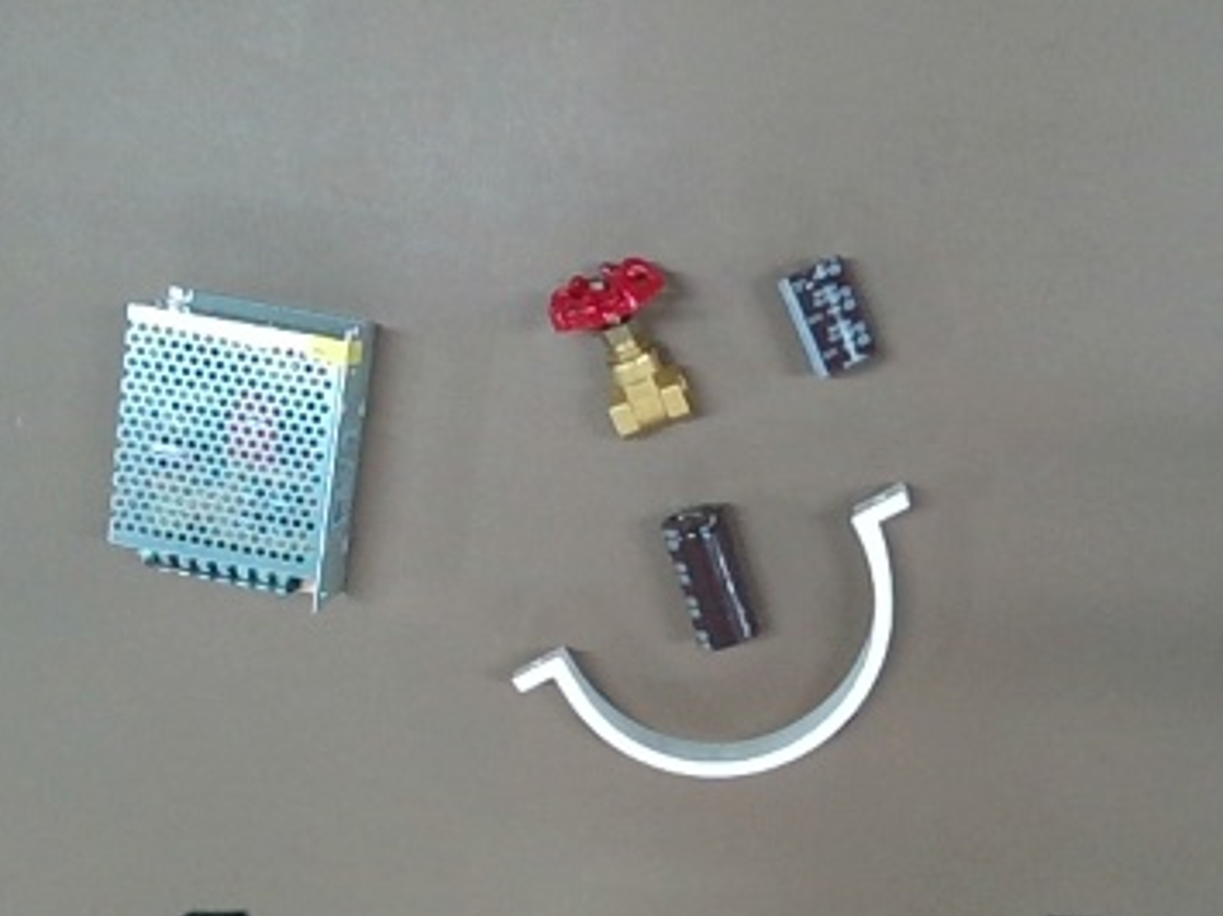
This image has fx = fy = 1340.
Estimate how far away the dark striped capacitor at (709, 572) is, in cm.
60.7
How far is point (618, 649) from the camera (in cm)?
63.4
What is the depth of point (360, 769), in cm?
65.3
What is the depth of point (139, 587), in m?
0.643
